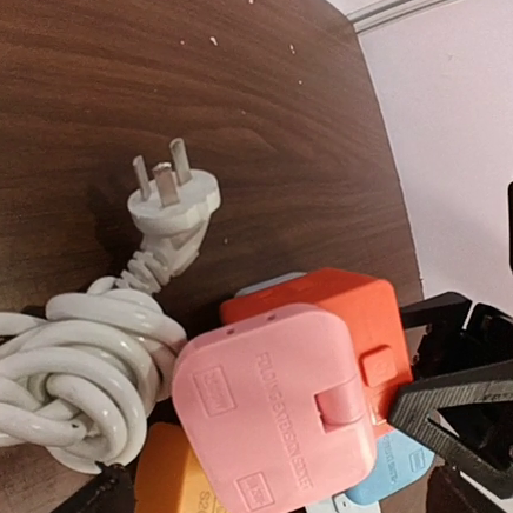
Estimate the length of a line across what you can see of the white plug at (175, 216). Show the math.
Actual span ≈ 2.9 cm
Endpoints: (129, 212), (209, 220)
Span in pixels = √((209 - 129)² + (220 - 212)²) = 80 px
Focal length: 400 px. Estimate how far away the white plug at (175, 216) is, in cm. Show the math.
Distance = focal length · actual span / span in pixels = 400 · 2.9 / 80 = 14.5 cm
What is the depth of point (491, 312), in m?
0.206
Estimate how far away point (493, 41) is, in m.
0.429
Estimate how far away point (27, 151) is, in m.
0.124
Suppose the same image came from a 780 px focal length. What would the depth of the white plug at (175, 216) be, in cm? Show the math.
Distance = focal length · actual span / span in pixels = 780 · 2.9 / 80 = 28.3 cm
